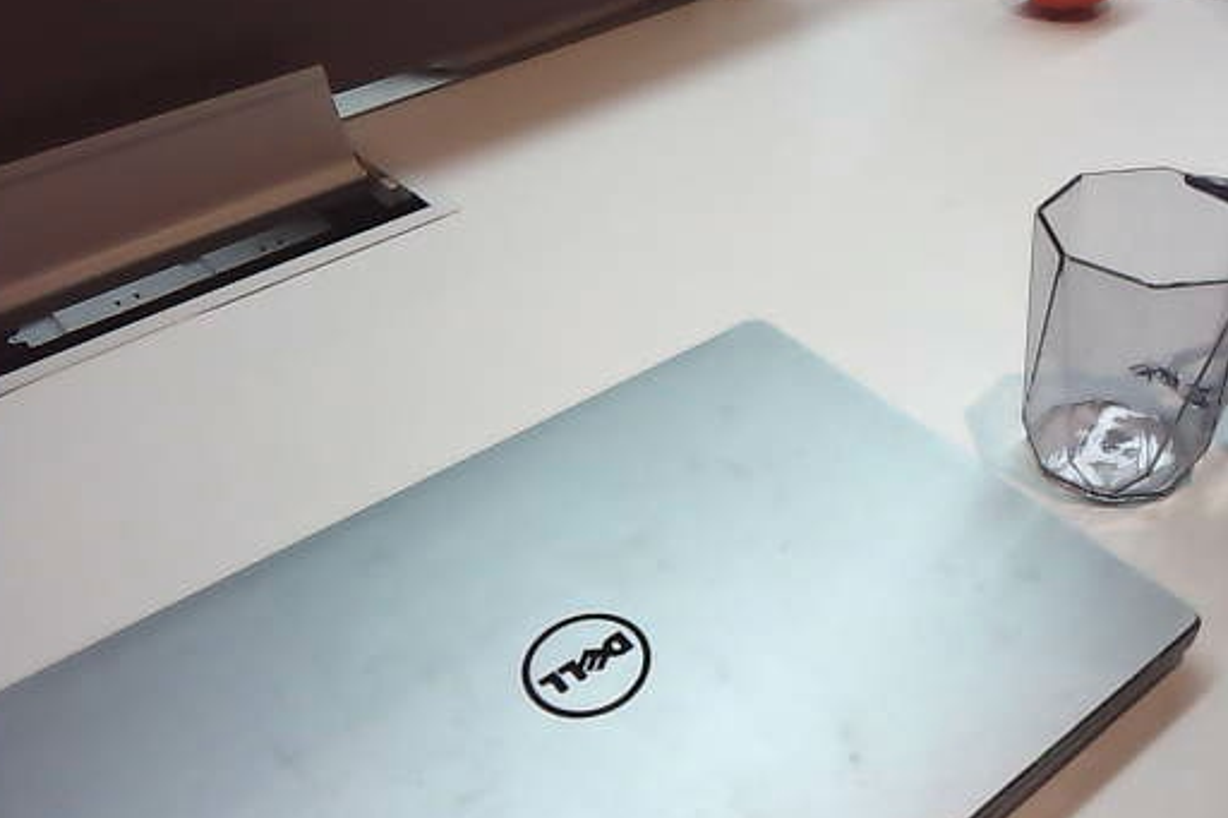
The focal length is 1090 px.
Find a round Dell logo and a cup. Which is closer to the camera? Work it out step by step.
Round Dell logo: at (586, 665), depth ≈ 34.0 cm
Cup: at (1157, 262), depth ≈ 40.7 cm
Depths: 34.0 < 40.7
Closer: round Dell logo
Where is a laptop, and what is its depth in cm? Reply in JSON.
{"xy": [730, 612], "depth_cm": 35.4}
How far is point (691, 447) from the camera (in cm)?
41.5
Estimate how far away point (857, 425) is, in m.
0.42
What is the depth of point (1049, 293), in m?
0.37
